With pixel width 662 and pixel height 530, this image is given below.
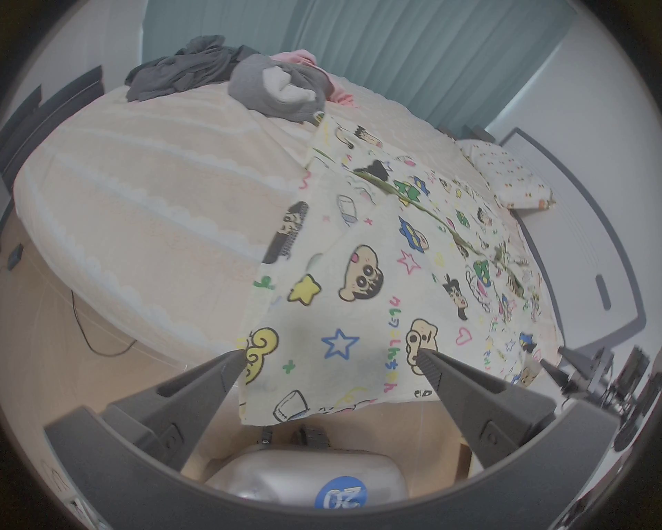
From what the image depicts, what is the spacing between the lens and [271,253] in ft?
0.429

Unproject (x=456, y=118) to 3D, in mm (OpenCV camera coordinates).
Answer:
(1064, -1227, 1034)

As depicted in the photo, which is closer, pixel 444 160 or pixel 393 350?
pixel 393 350

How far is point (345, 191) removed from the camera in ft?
0.572

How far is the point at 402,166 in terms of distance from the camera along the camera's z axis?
0.869 ft

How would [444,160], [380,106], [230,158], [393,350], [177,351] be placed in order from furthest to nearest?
[380,106]
[444,160]
[230,158]
[393,350]
[177,351]

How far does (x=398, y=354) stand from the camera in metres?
0.128

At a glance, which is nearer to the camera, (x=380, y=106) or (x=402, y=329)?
(x=402, y=329)

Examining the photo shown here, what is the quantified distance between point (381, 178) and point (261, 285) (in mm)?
198

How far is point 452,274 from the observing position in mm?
191

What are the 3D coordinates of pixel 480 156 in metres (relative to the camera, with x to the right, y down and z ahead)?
(0.866, -0.621, 0.731)

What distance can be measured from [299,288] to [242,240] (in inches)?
2.30

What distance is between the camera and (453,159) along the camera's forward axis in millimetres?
565

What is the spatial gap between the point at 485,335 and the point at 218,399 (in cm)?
27.2

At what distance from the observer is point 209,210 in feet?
0.422

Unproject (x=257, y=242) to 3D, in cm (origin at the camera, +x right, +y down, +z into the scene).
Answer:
(-5.6, -1.7, 13.2)

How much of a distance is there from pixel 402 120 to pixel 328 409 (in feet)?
2.829

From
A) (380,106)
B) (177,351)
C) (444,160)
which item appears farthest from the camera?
(380,106)

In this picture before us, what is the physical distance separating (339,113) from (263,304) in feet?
1.454

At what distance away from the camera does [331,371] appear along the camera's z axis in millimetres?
113

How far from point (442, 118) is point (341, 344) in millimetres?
1827

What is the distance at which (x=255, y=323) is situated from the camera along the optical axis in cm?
10.9

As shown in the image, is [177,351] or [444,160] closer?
[177,351]
